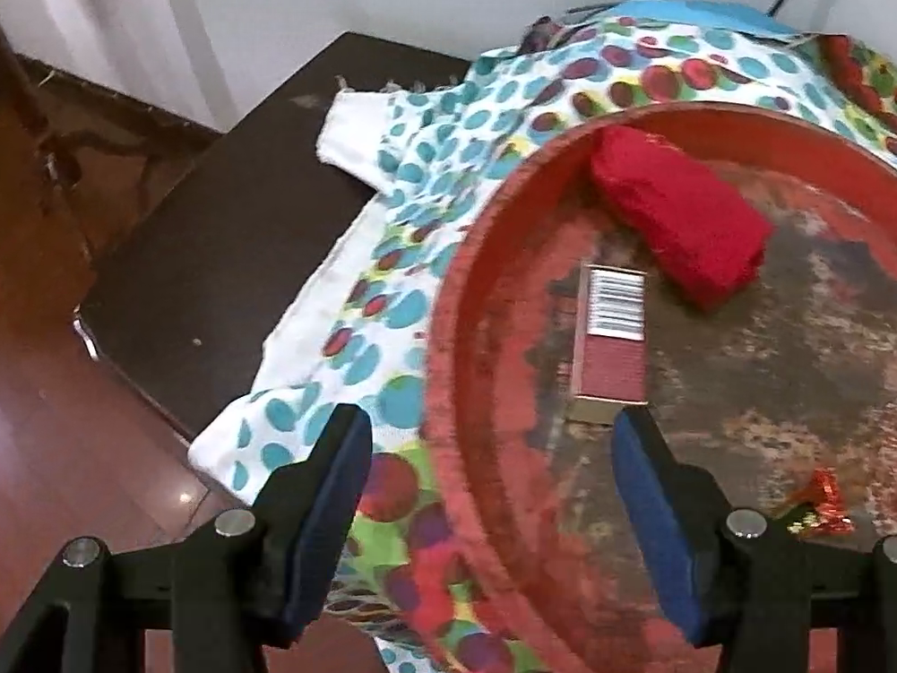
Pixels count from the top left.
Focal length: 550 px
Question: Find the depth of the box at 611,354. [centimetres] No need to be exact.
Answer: ~21 centimetres

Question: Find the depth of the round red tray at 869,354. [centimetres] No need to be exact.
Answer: ~24 centimetres

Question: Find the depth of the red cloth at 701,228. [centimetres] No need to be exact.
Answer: ~23 centimetres

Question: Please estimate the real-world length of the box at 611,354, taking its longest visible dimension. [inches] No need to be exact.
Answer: ~3 inches

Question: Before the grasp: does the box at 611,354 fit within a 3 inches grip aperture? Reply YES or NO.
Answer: YES

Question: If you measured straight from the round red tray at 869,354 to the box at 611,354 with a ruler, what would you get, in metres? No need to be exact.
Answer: ~0.16 metres

